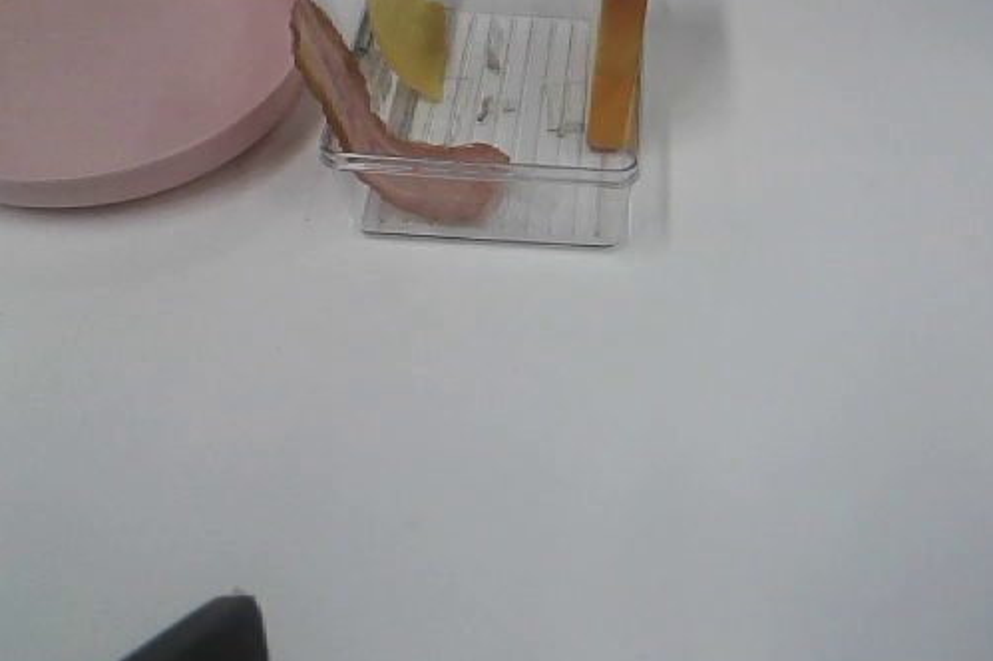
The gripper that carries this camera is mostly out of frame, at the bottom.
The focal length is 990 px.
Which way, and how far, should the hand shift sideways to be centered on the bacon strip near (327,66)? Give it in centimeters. left 11.9
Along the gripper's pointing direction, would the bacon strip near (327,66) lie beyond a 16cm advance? yep
